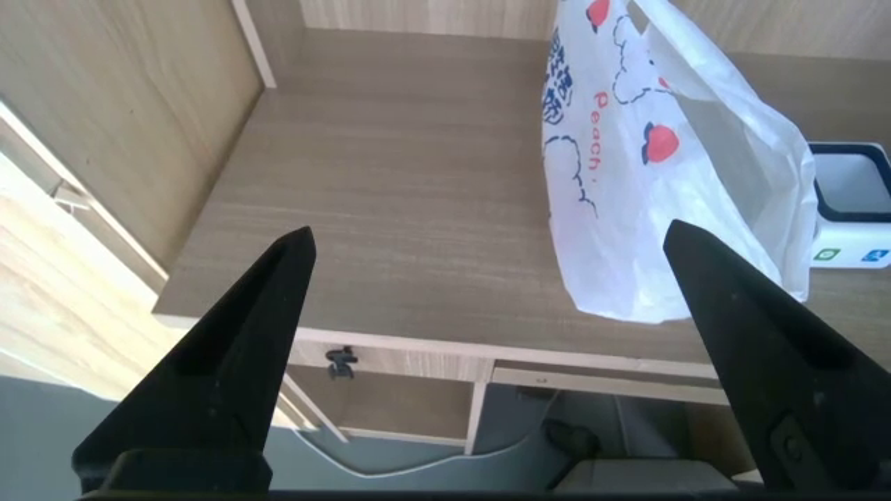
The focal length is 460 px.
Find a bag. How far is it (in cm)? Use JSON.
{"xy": [655, 181], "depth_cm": 33.4}
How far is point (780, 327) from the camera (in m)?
0.083
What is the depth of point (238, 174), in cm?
51.1
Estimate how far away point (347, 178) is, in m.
0.512
